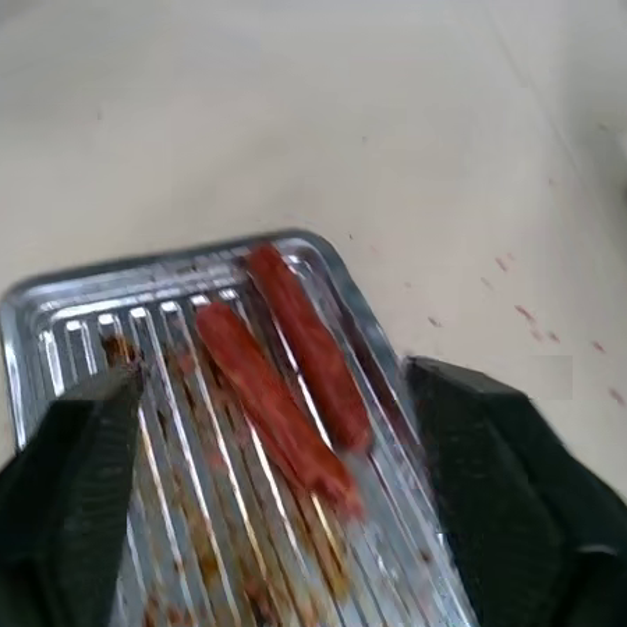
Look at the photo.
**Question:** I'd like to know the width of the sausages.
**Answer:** 16 millimetres.

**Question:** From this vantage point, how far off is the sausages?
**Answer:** 185 millimetres.

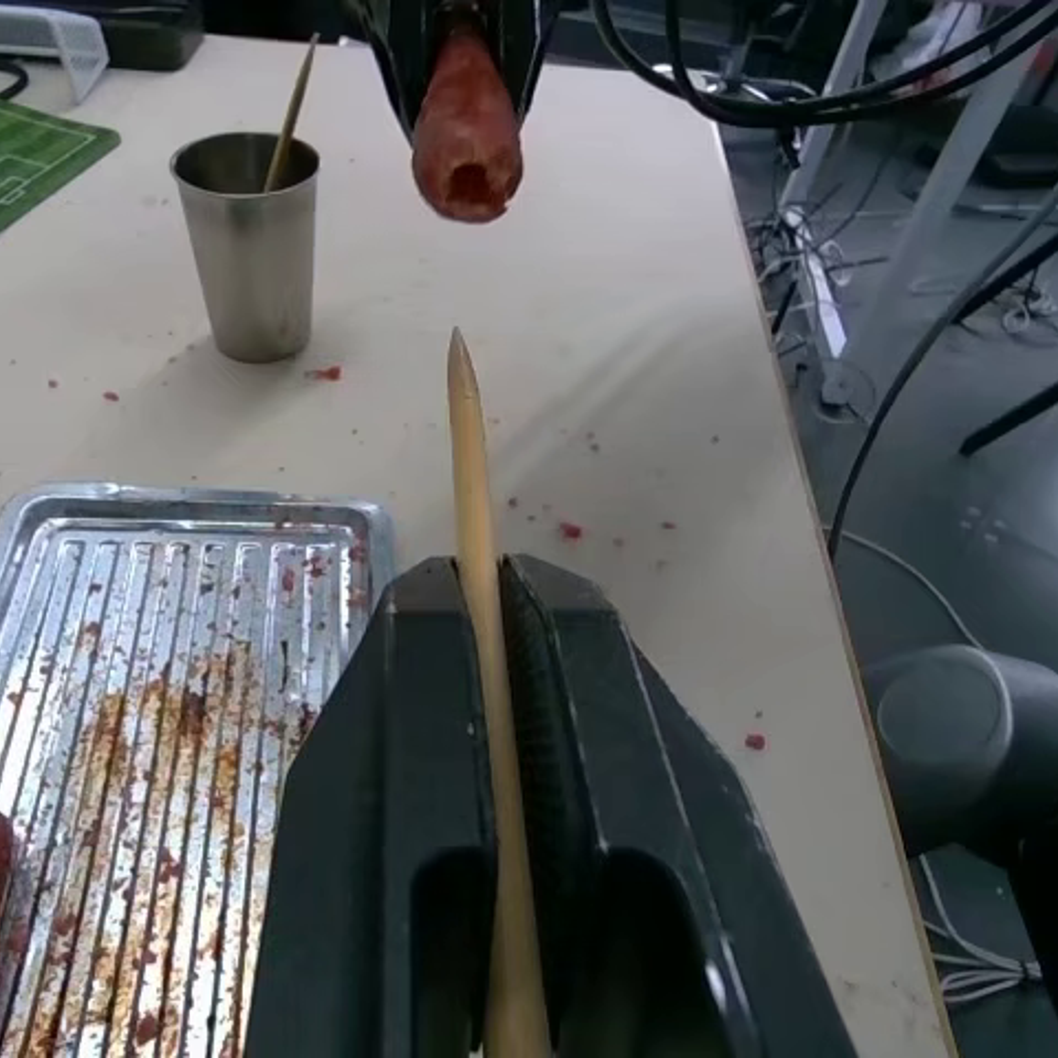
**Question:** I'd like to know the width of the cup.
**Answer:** 49 millimetres.

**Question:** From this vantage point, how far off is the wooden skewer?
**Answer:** 111 millimetres.

